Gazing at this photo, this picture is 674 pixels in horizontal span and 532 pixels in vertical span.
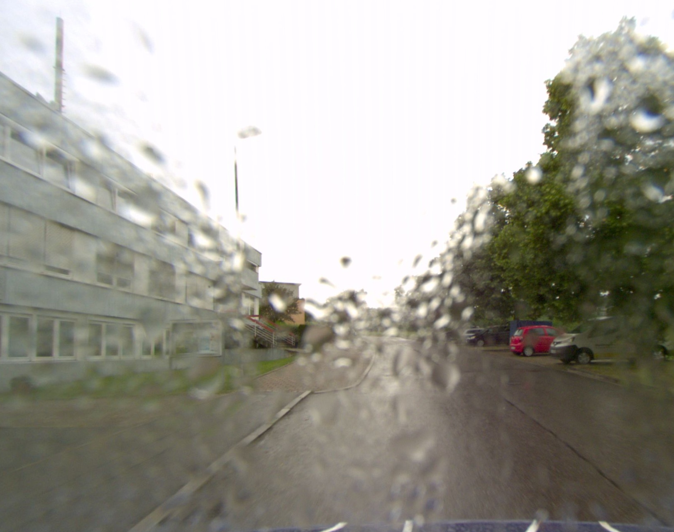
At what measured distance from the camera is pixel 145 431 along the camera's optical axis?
674 cm

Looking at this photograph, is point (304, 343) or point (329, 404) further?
point (304, 343)

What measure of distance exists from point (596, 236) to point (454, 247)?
12.4 metres

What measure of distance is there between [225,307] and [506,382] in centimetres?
2471

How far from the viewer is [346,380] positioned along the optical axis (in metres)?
12.6

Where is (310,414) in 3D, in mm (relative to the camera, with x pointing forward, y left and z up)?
(7770, 505, -3104)

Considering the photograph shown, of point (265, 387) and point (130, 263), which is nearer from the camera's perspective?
point (265, 387)

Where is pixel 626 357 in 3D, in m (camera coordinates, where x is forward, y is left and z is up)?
(11.50, -10.40, -3.14)

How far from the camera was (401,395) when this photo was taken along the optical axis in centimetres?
922

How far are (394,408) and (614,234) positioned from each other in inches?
254

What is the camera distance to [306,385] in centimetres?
1145

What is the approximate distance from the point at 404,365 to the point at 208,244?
16.2 metres

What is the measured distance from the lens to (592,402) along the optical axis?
8.02m

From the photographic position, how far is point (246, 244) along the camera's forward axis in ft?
107

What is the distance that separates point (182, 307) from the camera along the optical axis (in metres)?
23.2

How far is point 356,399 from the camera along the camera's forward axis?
9.19 m

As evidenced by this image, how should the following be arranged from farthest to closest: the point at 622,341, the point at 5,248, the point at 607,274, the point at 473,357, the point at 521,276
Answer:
the point at 473,357
the point at 5,248
the point at 521,276
the point at 622,341
the point at 607,274

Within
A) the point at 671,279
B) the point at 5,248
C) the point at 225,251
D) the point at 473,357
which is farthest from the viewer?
the point at 225,251

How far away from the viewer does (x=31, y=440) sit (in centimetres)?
641

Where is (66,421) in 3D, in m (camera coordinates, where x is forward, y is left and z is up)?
(7.96, 5.03, -3.04)

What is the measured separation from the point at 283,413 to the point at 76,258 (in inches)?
517

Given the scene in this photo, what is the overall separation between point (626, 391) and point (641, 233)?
3860 millimetres

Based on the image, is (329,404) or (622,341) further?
(622,341)
